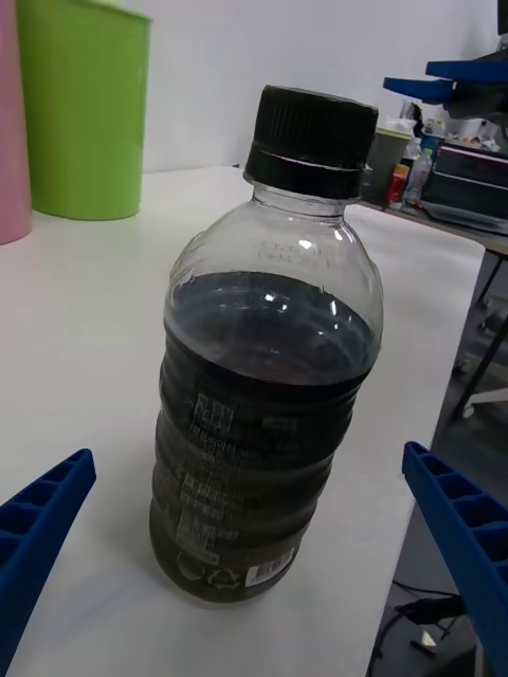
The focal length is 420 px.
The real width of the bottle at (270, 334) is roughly 62 millimetres.
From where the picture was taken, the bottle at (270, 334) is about 107 millimetres away.
